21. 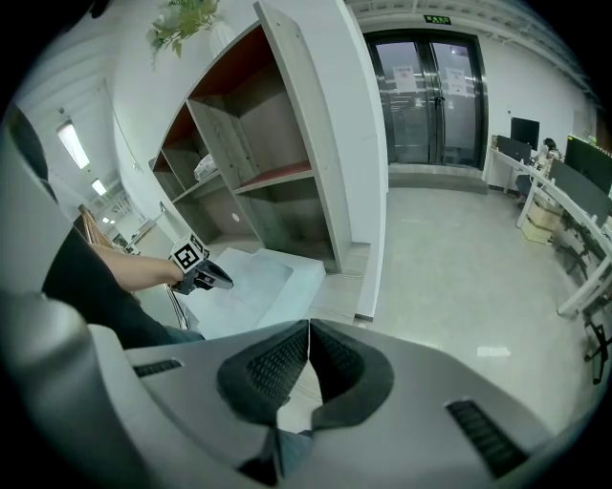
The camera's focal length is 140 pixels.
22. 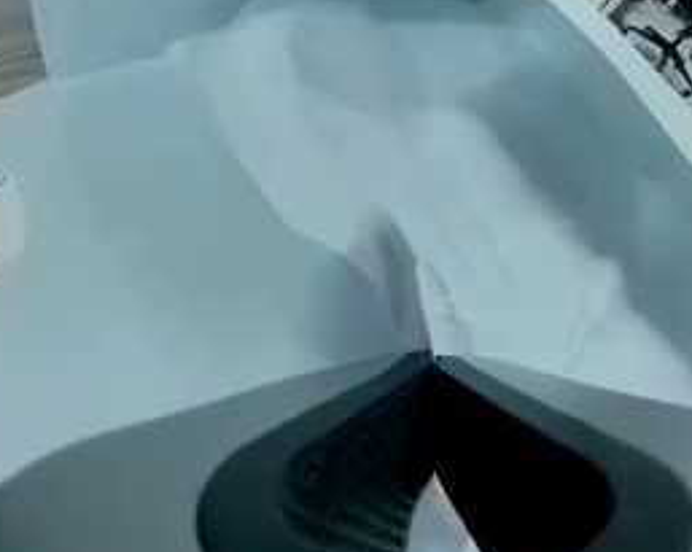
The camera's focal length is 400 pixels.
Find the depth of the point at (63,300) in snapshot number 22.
approximately 10.7cm
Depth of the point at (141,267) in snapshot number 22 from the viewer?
approximately 11.4cm
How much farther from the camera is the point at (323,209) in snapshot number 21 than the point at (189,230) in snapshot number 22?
14.1cm
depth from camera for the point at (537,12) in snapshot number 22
approximately 14.4cm
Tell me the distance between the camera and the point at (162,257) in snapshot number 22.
approximately 12.9cm
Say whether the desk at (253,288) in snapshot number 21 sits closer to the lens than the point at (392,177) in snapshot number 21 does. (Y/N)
Y
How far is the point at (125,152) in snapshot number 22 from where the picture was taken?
approximately 11.9cm
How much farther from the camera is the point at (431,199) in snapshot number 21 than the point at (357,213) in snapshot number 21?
approximately 132.6cm
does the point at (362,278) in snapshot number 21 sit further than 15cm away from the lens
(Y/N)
Y
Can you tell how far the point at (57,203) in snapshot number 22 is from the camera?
approximately 11.2cm
